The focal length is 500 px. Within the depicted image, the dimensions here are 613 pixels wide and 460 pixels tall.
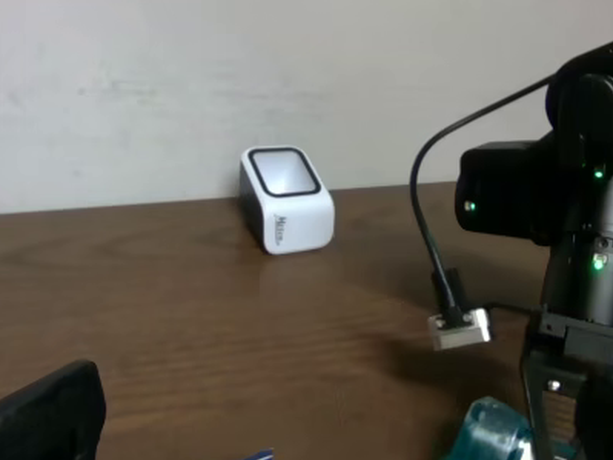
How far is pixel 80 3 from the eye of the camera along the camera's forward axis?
1.708ft

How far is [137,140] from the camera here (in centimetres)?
61.0

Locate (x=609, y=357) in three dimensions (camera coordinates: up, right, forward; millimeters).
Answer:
(-71, 168, 267)

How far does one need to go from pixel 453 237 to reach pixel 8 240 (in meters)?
0.53

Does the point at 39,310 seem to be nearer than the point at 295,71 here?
Yes

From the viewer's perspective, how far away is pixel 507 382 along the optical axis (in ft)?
1.43

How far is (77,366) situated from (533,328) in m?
0.27

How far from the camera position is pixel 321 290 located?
20.73 inches

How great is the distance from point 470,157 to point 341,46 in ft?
1.15

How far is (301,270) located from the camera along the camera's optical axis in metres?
0.56

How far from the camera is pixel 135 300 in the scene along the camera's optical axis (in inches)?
18.90

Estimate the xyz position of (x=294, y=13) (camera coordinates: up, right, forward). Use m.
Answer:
(0.267, -0.014, 0.607)

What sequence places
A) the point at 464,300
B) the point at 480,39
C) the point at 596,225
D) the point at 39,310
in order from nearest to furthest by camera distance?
the point at 596,225 < the point at 464,300 < the point at 39,310 < the point at 480,39

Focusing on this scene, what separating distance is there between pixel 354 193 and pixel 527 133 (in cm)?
36.0

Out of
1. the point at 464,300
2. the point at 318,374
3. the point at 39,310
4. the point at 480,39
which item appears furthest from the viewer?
the point at 480,39

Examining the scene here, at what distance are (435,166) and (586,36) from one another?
34.7cm

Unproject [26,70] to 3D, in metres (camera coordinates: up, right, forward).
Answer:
(0.168, -0.292, 0.532)

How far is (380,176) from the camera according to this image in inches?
30.69

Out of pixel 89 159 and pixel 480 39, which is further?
pixel 480 39

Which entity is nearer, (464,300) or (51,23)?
(464,300)

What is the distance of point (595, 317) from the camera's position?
0.920 feet

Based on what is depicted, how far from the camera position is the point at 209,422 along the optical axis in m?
0.37

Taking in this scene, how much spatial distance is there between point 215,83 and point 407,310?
353 mm
